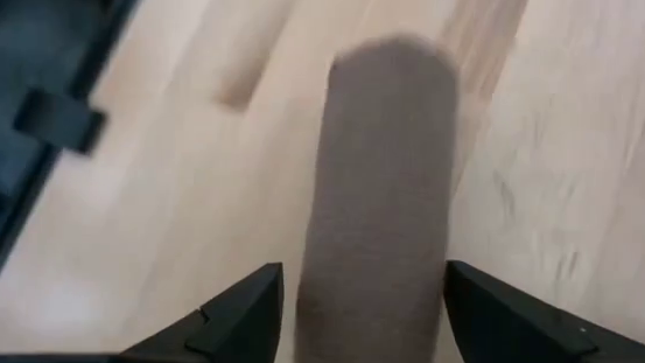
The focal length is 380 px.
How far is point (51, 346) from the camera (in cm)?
16.9
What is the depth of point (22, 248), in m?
0.19
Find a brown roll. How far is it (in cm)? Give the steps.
Position in the image: (377, 222)
Edges: (312, 208), (448, 225)
Apparent span = sqrt((448 - 312)^2 + (225 - 208)^2) = 137 px
True span ≈ 4.5 cm
Distance = focal length * true span / apparent span = 380 * 4.5 / 137 = 12.5 cm
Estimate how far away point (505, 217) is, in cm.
12.9
